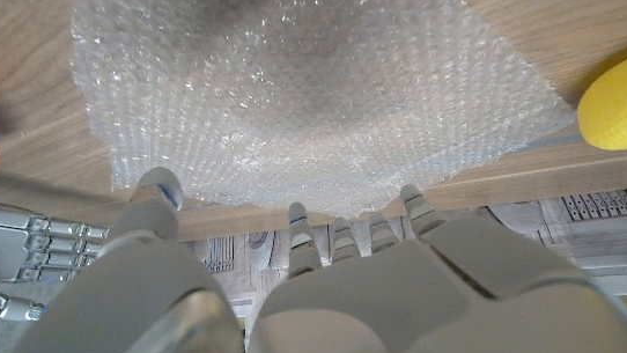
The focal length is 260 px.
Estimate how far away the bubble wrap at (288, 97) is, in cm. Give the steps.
True size ≈ 40.8 cm
Edge pixels: (86, 97), (559, 97)
Apparent size = 559 − 86 = 473 px
Distance from the camera = focal length × true size ÷ apparent size = 260 × 40.8 ÷ 473 = 22.4 cm
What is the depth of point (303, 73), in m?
0.199
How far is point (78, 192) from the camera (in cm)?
42.2
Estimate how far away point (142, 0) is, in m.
0.147
